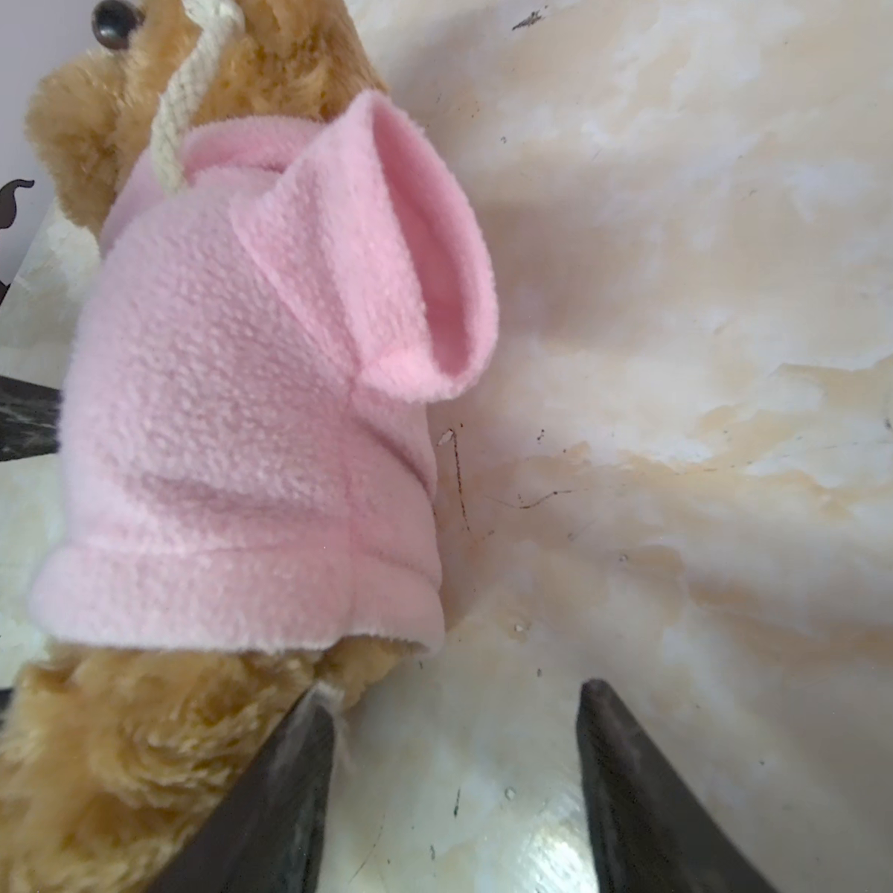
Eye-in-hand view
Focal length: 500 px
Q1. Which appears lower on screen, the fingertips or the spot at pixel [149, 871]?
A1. the spot at pixel [149, 871]

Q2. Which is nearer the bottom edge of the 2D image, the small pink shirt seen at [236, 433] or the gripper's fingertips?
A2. the gripper's fingertips

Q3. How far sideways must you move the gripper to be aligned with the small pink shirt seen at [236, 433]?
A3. left: 1.5 in

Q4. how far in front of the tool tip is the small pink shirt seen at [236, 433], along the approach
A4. 0.8 in

